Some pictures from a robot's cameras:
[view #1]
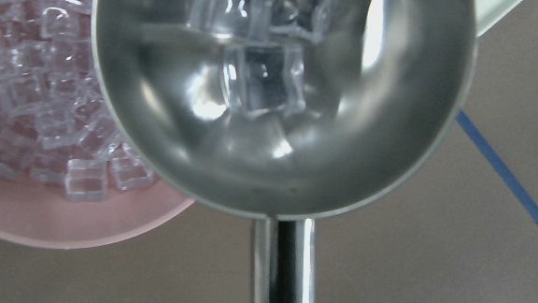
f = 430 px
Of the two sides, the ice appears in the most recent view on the left.
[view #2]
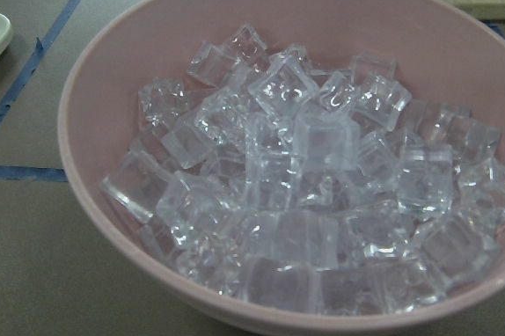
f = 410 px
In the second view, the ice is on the right.
